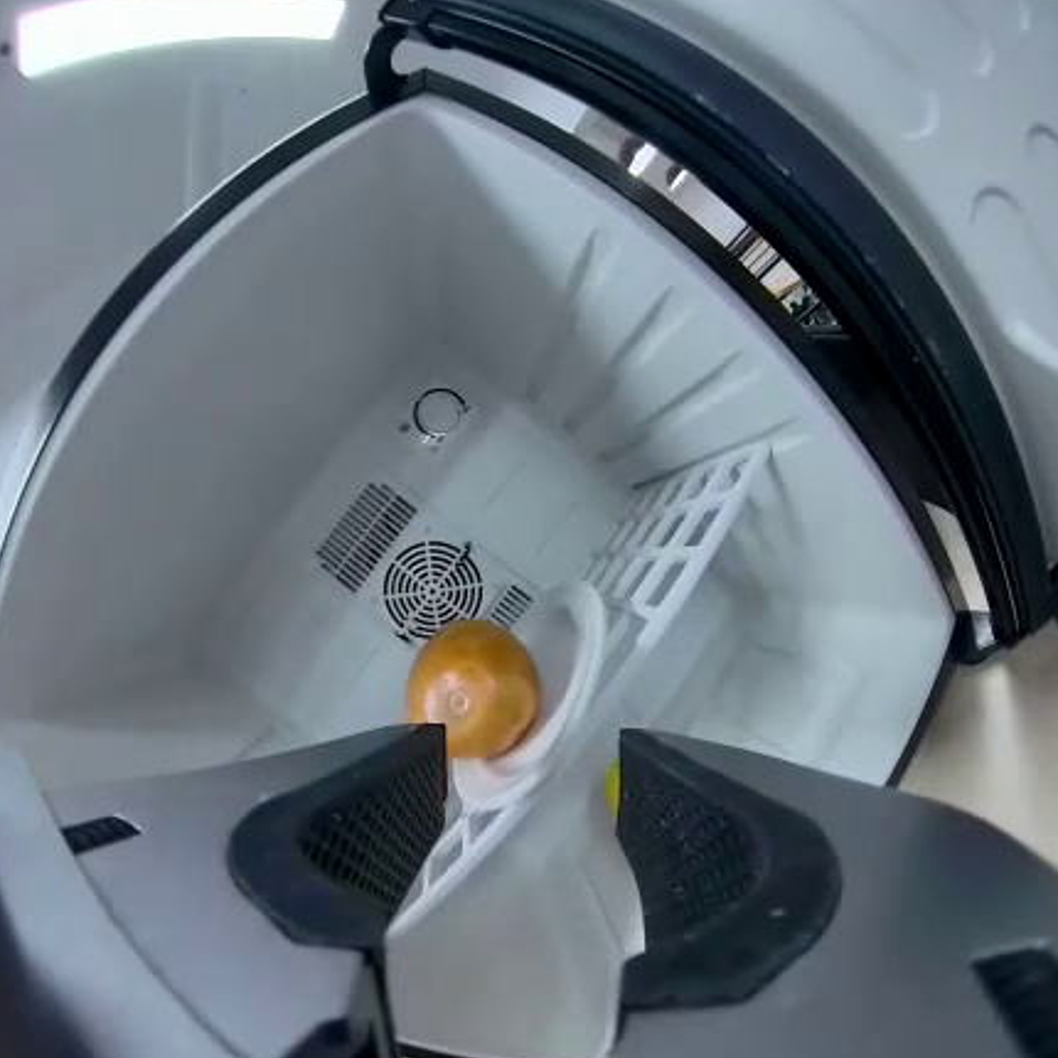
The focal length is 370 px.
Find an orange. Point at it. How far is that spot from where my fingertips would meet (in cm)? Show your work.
Where the fingertips would meet: at (507, 728), depth ≈ 10.7 cm
Orange: at (473, 687), depth ≈ 15.9 cm
Forward = object depth − fingertip depth = 15.9 − 10.7 = 5.2 cm
Right of the fingertips ≈ -1.9 cm
Down from the fingertips ≈ 0.7 cm
Straight-line distance = √(forward² + right² + down²) = √(5.2² + (-1.9)² + 0.7²) = 5.6 cm
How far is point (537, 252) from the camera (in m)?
0.150
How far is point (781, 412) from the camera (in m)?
0.146
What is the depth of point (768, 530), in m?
0.223
